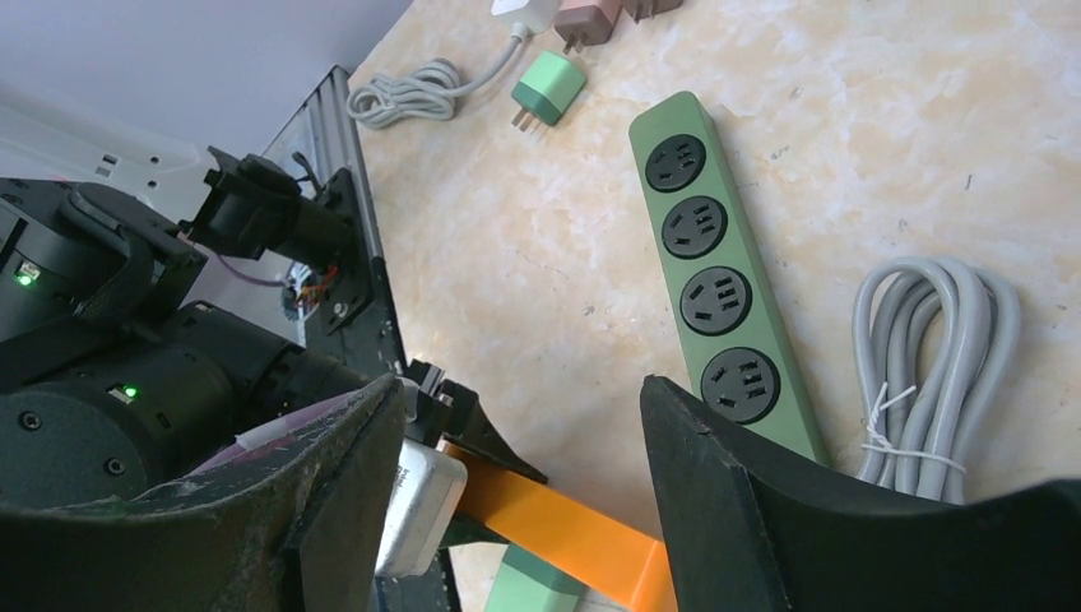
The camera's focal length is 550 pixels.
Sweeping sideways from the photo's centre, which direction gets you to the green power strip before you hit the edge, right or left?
Right
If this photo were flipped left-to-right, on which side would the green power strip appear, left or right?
Left
